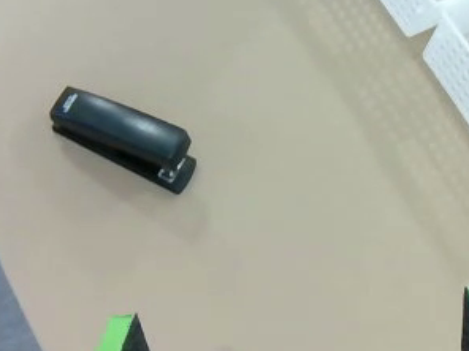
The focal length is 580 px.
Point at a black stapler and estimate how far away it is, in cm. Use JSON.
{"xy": [125, 138], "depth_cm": 40.7}
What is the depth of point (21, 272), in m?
0.411
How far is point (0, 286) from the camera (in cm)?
126.4
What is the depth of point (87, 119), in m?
0.415
